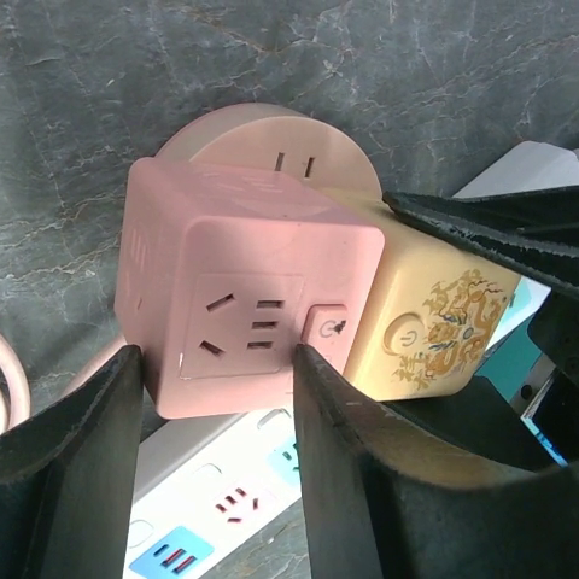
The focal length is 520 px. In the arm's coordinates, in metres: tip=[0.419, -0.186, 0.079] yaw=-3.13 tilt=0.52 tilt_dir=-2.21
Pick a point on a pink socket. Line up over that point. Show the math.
Pink socket: at (234, 290)
Going straight down, the gripper lands at: (215, 356)
Offset right in the picture ≈ 0.002 m
Offset up in the picture ≈ 0.025 m
Picture right, in the arm's axes = (cos(yaw), sin(yaw)) = (cos(-3.13), sin(-3.13)) = (-1.000, -0.012)
Picture up, in the arm's axes = (-sin(yaw), cos(yaw)) = (0.012, -1.000)
Move = offset right · picture right + offset up · picture up = 0.002 · (-1.000, -0.012) + 0.025 · (0.012, -1.000) = (-0.002, -0.025) m
Target = tip + move = (0.419, -0.186) + (-0.002, -0.025) = (0.417, -0.211) m
Length of the move = √((-0.002)² + (-0.025)²) = 0.025 m
Lined up before the move (within 0.02 m)? 0.025 ≥ 0.02, so no
